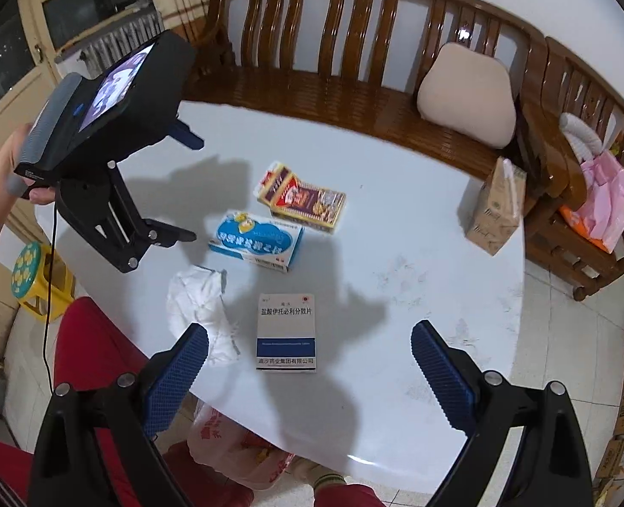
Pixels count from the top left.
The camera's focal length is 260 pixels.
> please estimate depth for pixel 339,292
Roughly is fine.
Approximately 30 cm
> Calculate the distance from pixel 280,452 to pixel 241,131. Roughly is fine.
Approximately 76 cm
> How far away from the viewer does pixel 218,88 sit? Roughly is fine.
Approximately 107 cm
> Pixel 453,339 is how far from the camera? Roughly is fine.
Approximately 27 cm
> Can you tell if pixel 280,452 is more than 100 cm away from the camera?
No
